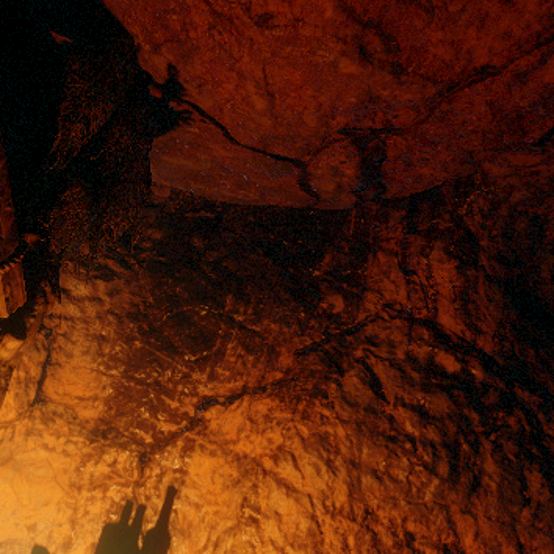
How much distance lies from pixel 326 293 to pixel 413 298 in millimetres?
748

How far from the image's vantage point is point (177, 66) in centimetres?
305

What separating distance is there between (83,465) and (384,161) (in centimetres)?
329

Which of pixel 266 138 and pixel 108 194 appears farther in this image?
pixel 266 138

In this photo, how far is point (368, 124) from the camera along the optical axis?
10.5ft

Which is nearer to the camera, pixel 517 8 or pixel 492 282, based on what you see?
pixel 517 8

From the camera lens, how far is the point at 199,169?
4335 mm

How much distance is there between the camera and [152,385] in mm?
4244

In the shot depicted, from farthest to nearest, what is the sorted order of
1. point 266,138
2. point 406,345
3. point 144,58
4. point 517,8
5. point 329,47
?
point 406,345
point 266,138
point 144,58
point 329,47
point 517,8

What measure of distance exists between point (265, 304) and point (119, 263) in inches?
54.5

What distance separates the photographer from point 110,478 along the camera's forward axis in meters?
3.96

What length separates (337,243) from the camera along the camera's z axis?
14.3 ft

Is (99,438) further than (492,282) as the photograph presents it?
Yes

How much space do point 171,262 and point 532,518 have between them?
10.6 ft

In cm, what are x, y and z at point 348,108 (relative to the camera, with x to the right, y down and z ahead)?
(41, -102, 306)

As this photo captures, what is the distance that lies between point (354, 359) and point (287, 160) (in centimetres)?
158

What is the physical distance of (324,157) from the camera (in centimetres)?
362

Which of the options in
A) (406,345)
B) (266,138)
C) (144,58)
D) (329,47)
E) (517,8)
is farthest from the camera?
(406,345)

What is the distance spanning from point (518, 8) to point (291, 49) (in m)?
1.04

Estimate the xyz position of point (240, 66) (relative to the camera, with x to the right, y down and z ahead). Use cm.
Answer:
(-23, -125, 290)

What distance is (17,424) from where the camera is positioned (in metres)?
3.76

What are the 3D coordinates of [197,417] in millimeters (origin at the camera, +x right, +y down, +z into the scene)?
(-669, 1136, 4121)

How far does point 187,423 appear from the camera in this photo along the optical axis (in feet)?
13.5
